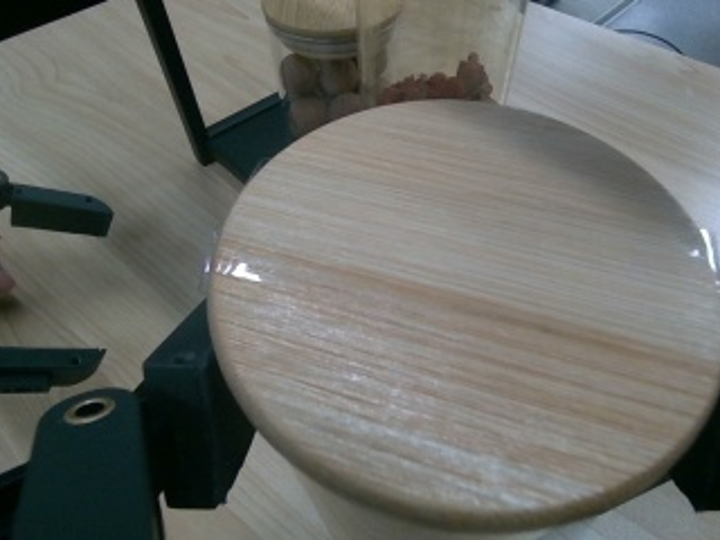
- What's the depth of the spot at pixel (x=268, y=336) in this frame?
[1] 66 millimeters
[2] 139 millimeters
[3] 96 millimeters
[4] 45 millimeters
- 1
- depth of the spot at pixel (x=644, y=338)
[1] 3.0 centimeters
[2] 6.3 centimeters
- 2
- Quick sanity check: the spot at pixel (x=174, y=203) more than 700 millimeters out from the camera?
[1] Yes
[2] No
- 2
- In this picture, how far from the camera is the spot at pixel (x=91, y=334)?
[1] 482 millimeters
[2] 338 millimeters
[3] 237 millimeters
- 3
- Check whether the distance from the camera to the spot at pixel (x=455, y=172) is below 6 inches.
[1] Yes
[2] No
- 1
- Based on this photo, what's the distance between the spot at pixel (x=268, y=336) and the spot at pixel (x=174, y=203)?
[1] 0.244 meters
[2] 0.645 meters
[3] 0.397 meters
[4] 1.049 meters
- 1
